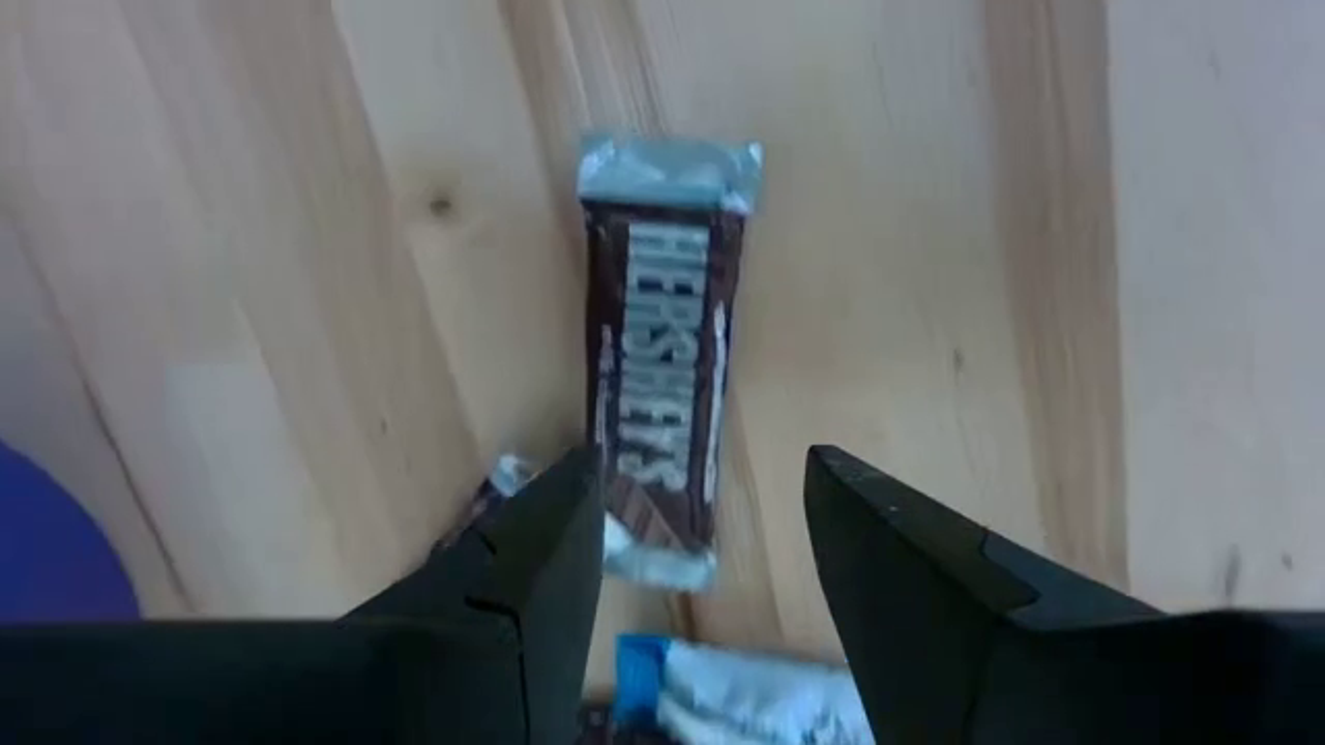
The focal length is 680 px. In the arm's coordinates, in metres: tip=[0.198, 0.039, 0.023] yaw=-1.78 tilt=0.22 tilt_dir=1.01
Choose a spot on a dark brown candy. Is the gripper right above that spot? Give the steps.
Dark brown candy: at (661, 354)
Spot straight below the gripper: (739, 419)
Offset right in the image ~ -0.013 m
Offset up in the image ~ 0.017 m
Image right, in the arm's axes = (cos(yaw), sin(yaw)) = (cos(-1.78), sin(-1.78)) = (-0.208, -0.978)
Image up, in the arm's axes = (-sin(yaw), cos(yaw)) = (0.978, -0.208)
Move = offset right * image right + offset up * image up = -0.013 * (-0.208, -0.978) + 0.017 * (0.978, -0.208) = (0.019, 0.009) m
Target = tip + move = (0.198, 0.039) + (0.019, 0.009) = (0.217, 0.048) m
Distance to move = sqrt(0.019**2 + 0.009**2) = 0.021 m
Lined up (within 0.02 m)? 0.021 >= 0.02, so no
